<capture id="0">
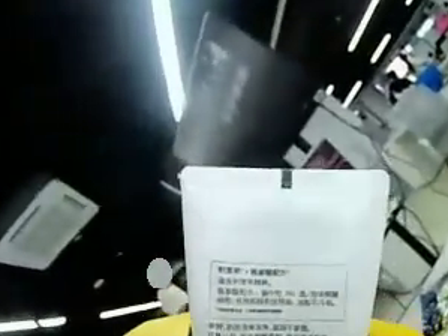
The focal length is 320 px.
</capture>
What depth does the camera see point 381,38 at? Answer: 4.78 meters
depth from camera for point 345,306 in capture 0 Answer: 0.07 meters
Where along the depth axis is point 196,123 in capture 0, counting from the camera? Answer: 0.98 meters
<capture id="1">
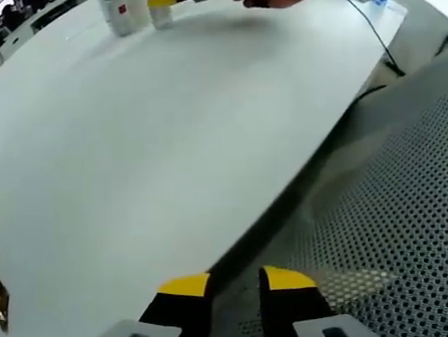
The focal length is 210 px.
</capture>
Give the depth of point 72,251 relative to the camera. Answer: 0.13 meters
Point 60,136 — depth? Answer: 0.19 meters
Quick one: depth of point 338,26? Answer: 0.30 meters
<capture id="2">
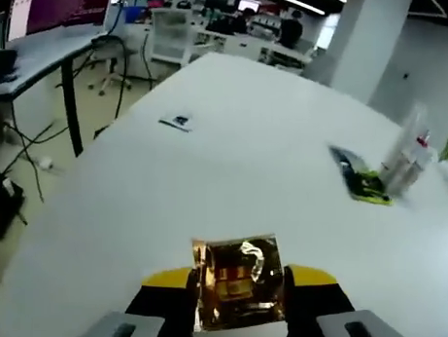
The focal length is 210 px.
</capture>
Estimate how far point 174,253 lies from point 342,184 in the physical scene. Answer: 0.28 meters
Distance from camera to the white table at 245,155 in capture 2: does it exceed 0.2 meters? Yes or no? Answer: yes
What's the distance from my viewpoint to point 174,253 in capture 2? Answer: 0.17 meters
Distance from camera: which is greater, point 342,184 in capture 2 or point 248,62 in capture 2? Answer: point 248,62 in capture 2
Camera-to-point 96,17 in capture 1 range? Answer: 0.40 meters
